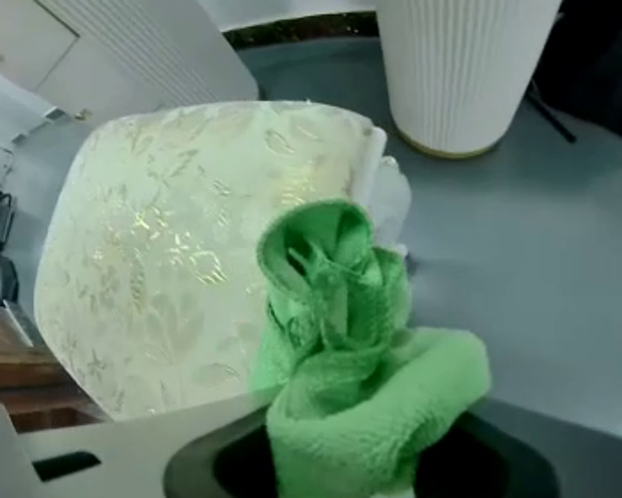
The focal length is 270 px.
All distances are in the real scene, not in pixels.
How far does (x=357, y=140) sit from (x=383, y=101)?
579mm

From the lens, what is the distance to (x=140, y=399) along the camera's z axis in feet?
0.473

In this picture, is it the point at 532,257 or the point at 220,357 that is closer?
the point at 220,357

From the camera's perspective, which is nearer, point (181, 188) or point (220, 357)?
point (220, 357)

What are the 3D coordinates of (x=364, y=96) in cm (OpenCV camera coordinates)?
(12.7, -39.8, 63.5)

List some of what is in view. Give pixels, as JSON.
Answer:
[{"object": "bunched green cloth", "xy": [348, 341]}]

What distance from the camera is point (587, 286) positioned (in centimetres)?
35.6

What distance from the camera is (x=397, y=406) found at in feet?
0.201

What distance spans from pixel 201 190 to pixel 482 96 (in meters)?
0.435

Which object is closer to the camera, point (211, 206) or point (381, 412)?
point (381, 412)

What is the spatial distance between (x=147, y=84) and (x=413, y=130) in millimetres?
557

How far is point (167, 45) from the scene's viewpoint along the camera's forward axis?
455 millimetres

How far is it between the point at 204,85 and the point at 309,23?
16.06 inches

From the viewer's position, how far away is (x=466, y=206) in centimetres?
48.4

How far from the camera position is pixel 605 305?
33.2 centimetres

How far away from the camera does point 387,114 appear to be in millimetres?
600

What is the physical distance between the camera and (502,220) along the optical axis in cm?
45.1

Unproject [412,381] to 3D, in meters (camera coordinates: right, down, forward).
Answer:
(0.027, 0.037, 0.065)
